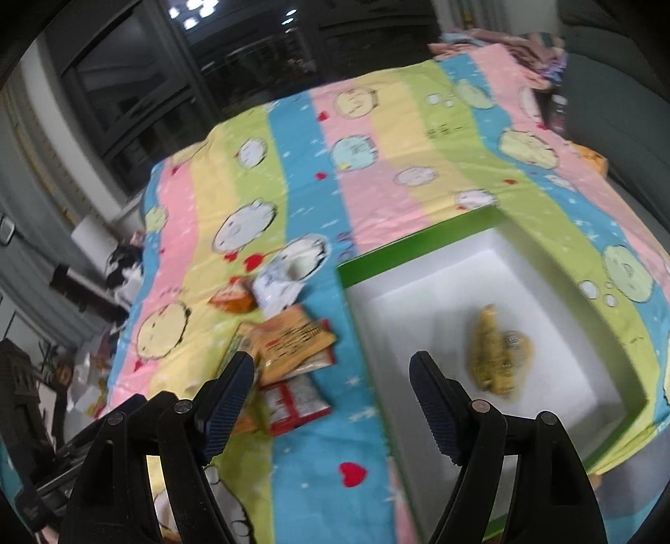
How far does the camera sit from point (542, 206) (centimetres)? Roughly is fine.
30 centimetres

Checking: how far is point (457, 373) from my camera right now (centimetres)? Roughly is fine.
21 centimetres

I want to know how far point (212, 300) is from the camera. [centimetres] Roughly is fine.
34 centimetres

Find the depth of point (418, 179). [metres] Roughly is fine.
0.43 metres

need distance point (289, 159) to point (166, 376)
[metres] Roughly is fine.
0.52 metres

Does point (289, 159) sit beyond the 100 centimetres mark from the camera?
no

